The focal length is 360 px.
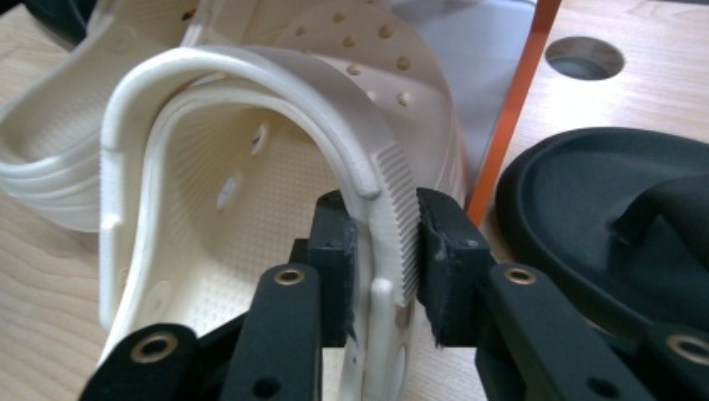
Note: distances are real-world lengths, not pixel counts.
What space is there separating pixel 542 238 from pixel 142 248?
15.6 centimetres

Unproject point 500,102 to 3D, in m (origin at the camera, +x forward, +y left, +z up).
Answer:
(0.222, -0.090, 0.060)

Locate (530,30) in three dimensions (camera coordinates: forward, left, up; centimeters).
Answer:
(13.2, -6.5, 6.2)

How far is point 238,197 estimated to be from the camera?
172 millimetres

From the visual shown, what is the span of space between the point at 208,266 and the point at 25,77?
297mm

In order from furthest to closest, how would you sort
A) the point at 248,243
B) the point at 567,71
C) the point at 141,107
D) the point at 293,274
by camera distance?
the point at 567,71 > the point at 248,243 > the point at 141,107 > the point at 293,274

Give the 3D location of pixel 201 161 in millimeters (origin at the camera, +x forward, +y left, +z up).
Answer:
(137, 58, 15)

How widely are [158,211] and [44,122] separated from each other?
12.5 cm

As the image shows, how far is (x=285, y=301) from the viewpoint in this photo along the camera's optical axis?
2.52 inches

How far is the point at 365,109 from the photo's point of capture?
9.1 centimetres

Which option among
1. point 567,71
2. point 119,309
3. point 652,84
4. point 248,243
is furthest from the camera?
point 567,71

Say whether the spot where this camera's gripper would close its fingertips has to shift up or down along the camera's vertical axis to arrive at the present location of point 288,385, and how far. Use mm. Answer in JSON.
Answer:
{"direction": "down", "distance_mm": 18}

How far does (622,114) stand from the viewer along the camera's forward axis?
21.9 cm

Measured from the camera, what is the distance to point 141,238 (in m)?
0.12

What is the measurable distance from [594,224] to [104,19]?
0.27 m

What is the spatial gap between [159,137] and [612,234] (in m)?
0.18

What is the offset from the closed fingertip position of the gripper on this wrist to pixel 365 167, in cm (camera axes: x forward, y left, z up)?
(-3.2, 0.6, 1.4)

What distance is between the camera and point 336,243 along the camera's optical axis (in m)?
0.08

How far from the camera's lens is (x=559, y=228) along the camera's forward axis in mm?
160

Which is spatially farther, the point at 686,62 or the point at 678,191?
the point at 686,62

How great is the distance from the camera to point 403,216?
86 mm

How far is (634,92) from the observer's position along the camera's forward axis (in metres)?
0.23

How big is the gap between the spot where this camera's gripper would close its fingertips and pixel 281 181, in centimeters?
8.2

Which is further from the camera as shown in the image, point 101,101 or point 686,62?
point 686,62

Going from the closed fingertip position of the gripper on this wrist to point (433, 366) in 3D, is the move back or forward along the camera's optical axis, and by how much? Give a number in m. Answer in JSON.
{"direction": "forward", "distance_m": 0.041}

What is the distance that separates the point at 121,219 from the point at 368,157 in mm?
80
